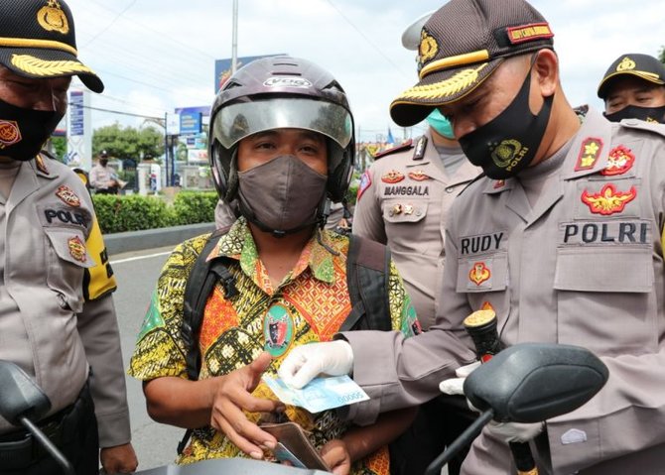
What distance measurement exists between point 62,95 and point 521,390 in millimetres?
1731

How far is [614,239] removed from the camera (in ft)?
4.55

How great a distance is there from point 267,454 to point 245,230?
2.04 feet

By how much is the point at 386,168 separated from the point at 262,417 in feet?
6.11

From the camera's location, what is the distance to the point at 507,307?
1.55 m

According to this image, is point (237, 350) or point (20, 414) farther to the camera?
point (237, 350)

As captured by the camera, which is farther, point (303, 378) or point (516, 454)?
point (303, 378)

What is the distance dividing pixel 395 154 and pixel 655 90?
6.35ft

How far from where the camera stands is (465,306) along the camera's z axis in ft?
5.72

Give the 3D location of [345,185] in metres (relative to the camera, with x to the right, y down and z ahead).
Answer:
(0.04, -0.15, 1.91)

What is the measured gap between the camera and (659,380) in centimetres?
126

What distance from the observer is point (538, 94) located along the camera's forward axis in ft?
5.05

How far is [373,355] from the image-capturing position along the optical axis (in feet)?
5.07

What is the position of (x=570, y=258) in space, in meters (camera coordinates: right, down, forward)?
(0.53, 0.05, 1.43)

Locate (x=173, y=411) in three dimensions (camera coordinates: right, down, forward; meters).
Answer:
(-0.39, 0.42, 1.55)

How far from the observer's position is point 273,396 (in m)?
1.53

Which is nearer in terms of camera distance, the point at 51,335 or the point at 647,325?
the point at 647,325

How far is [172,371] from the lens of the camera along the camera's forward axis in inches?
63.4

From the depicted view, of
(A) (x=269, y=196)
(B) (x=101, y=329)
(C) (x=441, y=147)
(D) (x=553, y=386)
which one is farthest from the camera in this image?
(C) (x=441, y=147)

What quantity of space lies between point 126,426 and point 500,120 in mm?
1618

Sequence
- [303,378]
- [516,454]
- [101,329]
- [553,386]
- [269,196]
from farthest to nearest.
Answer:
[101,329]
[269,196]
[303,378]
[516,454]
[553,386]

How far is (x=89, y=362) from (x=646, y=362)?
172cm

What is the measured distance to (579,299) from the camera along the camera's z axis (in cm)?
140
